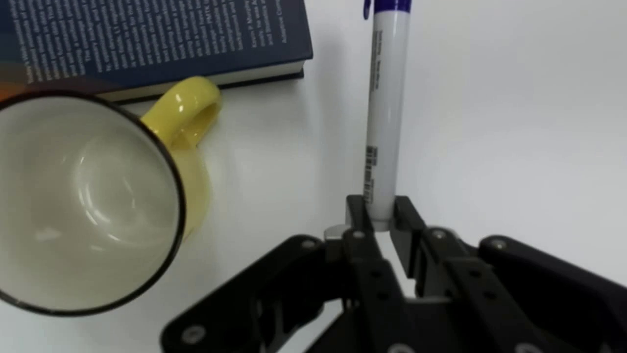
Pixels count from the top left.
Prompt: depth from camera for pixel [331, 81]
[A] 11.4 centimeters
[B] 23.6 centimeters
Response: B

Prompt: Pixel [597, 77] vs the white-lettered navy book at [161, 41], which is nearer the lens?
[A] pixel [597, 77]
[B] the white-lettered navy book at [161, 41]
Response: B

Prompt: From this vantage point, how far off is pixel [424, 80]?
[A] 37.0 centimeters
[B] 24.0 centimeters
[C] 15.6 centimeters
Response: B

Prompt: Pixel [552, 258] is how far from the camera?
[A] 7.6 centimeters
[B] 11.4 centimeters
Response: B

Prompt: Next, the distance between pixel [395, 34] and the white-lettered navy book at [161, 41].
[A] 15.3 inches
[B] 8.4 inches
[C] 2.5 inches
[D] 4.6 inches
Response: D

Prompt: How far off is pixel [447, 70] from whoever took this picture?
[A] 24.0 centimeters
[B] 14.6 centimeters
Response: A

